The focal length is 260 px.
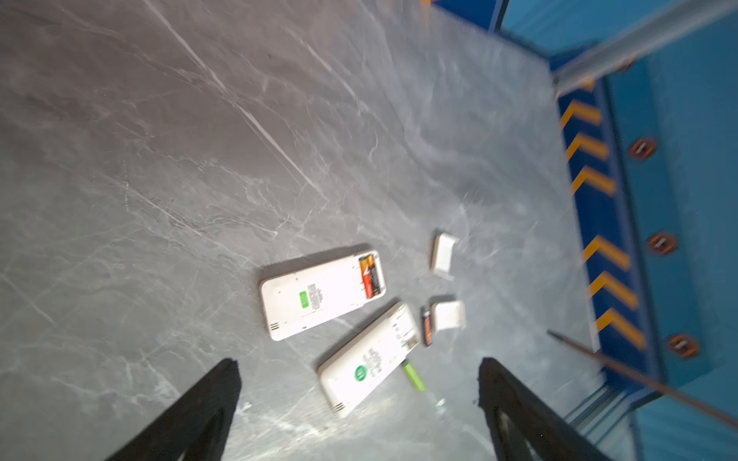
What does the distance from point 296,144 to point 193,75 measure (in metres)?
0.112

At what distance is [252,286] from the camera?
0.255 meters

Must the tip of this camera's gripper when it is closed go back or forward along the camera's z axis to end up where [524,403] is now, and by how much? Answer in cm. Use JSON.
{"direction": "back", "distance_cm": 2.0}

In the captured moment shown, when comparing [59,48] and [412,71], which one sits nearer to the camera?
[59,48]

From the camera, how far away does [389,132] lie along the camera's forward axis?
0.362 metres

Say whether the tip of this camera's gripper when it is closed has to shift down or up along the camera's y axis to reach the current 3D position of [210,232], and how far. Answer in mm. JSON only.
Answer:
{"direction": "up", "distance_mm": 46}

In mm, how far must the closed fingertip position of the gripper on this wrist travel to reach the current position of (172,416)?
55

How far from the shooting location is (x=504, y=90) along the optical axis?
1.717 feet

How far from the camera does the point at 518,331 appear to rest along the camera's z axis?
1.466ft

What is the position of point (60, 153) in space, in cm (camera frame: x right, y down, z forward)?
(-23.3, -5.3, 20.0)

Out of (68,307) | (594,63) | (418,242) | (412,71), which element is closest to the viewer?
(68,307)

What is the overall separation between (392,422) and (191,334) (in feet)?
0.793

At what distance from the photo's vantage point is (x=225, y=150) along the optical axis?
25.7cm

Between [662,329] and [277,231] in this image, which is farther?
[662,329]

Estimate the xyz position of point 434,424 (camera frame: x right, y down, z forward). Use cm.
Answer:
(9.8, 24.2, 33.7)

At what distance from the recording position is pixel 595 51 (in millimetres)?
606

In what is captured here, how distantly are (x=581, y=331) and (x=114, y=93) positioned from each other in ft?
2.695

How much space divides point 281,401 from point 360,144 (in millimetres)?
284

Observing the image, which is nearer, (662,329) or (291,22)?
(291,22)

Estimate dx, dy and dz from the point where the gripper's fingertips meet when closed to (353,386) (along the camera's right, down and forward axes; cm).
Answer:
(-0.7, 10.7, 17.8)

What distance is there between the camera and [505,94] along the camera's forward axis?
1.716 feet

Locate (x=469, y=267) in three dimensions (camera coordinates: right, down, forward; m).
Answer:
(0.171, 0.061, 0.405)

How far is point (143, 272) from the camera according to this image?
8.47 inches

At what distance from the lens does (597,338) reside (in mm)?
617

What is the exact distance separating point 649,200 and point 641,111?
186 millimetres

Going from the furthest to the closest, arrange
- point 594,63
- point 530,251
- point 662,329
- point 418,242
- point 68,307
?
point 594,63 → point 662,329 → point 530,251 → point 418,242 → point 68,307

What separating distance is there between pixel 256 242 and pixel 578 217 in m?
0.793
